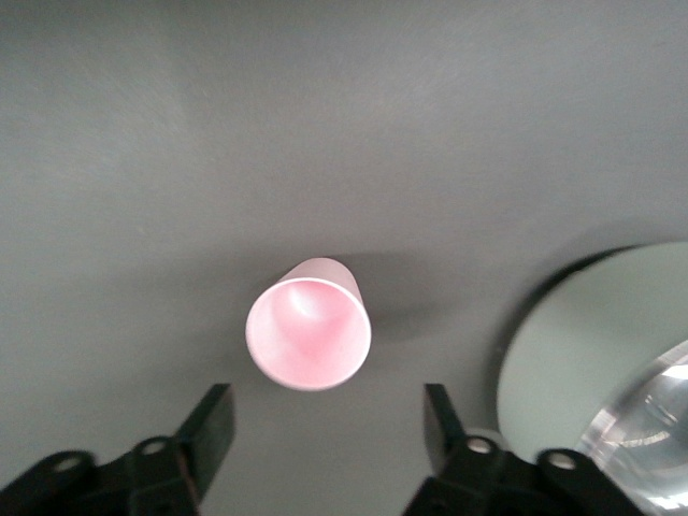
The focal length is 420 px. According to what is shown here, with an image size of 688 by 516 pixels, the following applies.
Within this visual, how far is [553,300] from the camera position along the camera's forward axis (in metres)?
0.30

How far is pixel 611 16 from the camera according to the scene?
0.922 feet

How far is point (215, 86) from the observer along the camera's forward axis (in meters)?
0.29

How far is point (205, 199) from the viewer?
31.7 cm

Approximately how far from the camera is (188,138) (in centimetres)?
30.5

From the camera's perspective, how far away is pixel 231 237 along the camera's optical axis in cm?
32.5

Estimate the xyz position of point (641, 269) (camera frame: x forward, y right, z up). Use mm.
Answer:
(274, 195, -6)

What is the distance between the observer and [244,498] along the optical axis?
0.39 meters

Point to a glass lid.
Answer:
(602,344)

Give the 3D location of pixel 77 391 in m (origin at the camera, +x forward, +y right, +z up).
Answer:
(0.365, -0.238, -0.117)

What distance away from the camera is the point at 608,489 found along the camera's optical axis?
0.303 feet

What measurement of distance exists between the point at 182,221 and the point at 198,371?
0.429ft

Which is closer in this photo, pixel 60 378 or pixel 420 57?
pixel 420 57

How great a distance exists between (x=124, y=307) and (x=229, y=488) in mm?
198

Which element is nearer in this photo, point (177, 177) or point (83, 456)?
point (83, 456)

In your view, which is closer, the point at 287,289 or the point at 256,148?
the point at 256,148

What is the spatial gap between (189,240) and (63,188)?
102mm

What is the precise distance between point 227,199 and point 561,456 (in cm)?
27.5
